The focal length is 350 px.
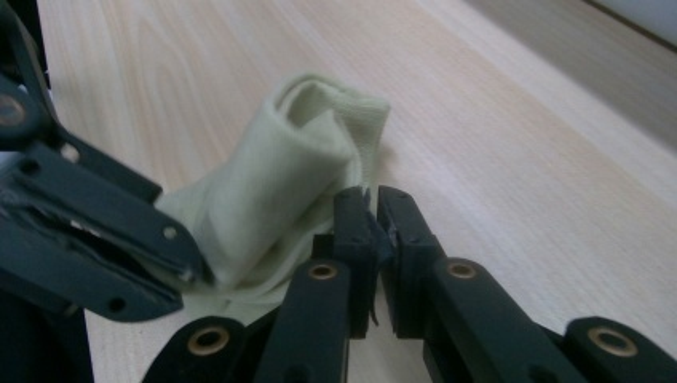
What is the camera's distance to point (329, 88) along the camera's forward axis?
0.313ft

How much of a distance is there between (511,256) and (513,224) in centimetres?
1.1

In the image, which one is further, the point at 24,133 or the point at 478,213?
the point at 478,213

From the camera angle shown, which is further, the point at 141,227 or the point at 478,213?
the point at 478,213

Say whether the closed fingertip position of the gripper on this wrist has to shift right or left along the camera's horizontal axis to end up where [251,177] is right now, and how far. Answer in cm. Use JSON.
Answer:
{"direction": "left", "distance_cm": 2.5}

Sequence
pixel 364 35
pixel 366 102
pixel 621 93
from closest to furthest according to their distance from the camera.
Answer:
pixel 366 102 < pixel 621 93 < pixel 364 35

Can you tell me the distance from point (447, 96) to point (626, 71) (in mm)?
63

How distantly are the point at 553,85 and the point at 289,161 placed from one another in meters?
0.117

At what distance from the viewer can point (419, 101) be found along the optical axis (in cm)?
14.2

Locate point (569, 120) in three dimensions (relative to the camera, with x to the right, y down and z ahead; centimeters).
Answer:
(8.3, -2.5, 12.4)

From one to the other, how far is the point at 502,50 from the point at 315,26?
0.296ft

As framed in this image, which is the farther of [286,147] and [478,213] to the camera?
[478,213]

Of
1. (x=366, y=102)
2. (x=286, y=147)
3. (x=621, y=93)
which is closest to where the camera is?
(x=286, y=147)

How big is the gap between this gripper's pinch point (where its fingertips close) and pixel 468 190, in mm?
39

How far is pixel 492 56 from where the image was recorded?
14.3 centimetres

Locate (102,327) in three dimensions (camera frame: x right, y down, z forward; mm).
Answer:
(-91, 53, 133)

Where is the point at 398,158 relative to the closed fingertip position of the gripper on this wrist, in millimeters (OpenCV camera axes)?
(14, -19, 21)

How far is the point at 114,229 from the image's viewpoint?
70 mm

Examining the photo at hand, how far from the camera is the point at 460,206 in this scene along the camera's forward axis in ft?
0.395

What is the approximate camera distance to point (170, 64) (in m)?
0.192

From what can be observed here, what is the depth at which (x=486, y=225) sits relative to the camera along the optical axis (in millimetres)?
116

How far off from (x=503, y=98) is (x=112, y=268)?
0.450ft

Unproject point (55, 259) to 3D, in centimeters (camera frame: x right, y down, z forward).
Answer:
(-5.3, 1.3, 6.5)

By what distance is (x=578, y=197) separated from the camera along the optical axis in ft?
0.368

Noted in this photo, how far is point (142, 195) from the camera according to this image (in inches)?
3.21

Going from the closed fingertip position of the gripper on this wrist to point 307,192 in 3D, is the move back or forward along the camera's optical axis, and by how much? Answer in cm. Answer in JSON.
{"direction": "back", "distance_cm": 3.8}

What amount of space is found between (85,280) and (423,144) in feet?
0.366
